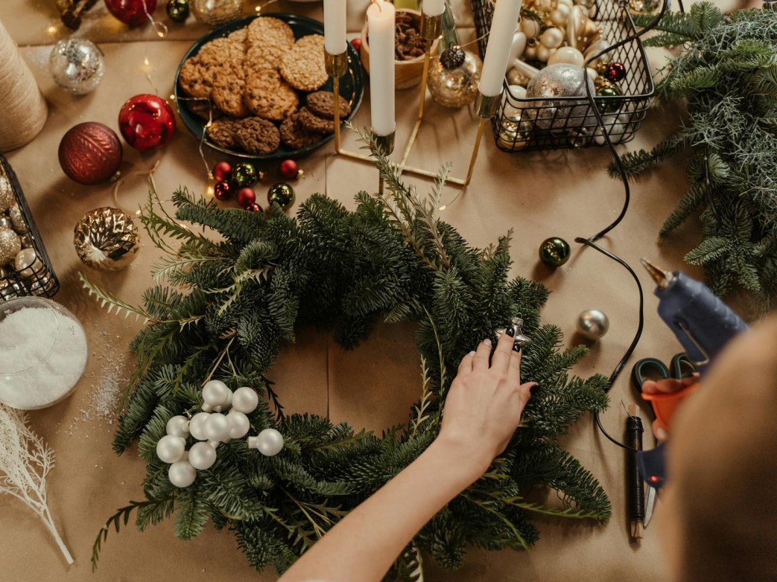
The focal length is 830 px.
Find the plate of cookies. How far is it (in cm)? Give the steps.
Position in the image: (264, 88)
Edge pixels: (174, 91), (362, 84)
Span in pixels = sqrt((362 - 174)^2 + (91 - 84)^2) = 188 px
Physical span ≈ 23.1 cm
Distance from the camera = focal length * physical span / span in pixels = 830 * 23.1 / 188 = 102.0 cm
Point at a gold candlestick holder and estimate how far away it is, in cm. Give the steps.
Position in the image: (388, 140)
Edge pixels: (324, 63), (479, 144)
Span in pixels = sqrt((479 - 324)^2 + (144 - 63)^2) = 175 px
Physical span ≈ 18.0 cm
Distance from the camera = focal length * physical span / span in pixels = 830 * 18.0 / 175 = 85.4 cm
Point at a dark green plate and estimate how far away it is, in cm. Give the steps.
Position in the image: (299, 31)
Edge pixels: (176, 99), (360, 72)
Span in pixels = sqrt((360 - 176)^2 + (99 - 72)^2) = 186 px
Physical span ≈ 23.3 cm
Distance from the camera = focal length * physical span / span in pixels = 830 * 23.3 / 186 = 104.0 cm
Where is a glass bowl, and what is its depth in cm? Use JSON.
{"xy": [29, 353], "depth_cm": 83.7}
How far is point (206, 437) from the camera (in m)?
0.742
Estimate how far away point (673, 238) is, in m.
0.959
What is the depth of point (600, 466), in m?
0.835
